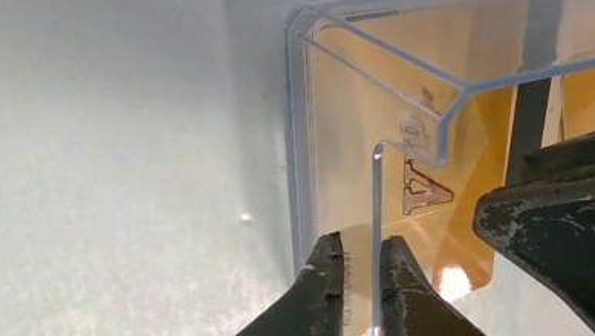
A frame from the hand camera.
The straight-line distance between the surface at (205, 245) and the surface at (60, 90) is 5cm.
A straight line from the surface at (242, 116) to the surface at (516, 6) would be 8cm long.
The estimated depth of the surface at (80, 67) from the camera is 13cm.
